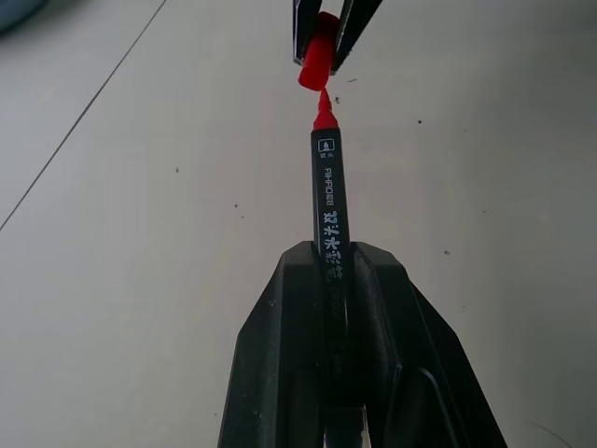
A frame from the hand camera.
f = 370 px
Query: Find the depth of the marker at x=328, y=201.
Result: around 9.3 cm
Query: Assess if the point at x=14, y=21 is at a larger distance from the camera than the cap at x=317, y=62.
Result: yes
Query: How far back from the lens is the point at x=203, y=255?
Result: around 15.2 cm
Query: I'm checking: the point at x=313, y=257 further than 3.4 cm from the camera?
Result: yes
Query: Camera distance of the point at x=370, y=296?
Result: around 7.1 cm
